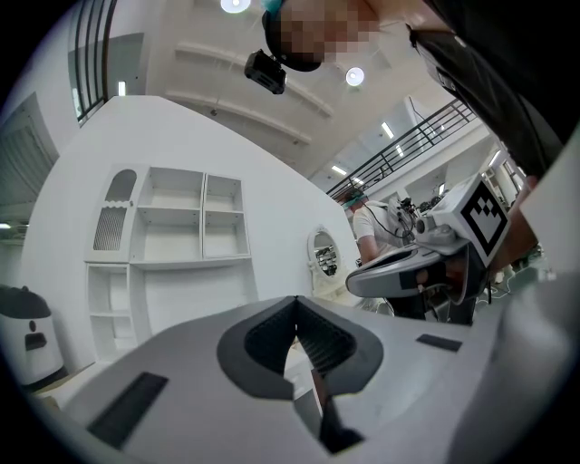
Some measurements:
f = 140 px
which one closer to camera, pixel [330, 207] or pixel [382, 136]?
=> pixel [330, 207]
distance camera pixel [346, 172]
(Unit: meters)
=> 5.66
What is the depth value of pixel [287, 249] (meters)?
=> 1.37
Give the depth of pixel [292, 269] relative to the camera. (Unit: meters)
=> 1.30
